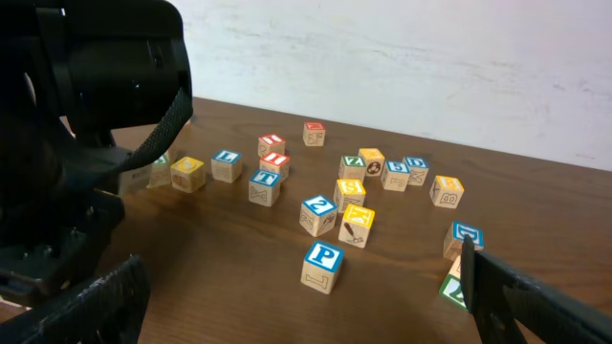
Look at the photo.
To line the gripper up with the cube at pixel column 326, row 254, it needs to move 2.0 cm right.
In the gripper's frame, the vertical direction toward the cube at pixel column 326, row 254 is down.
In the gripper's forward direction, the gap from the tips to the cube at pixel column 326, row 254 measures 15.1 cm.
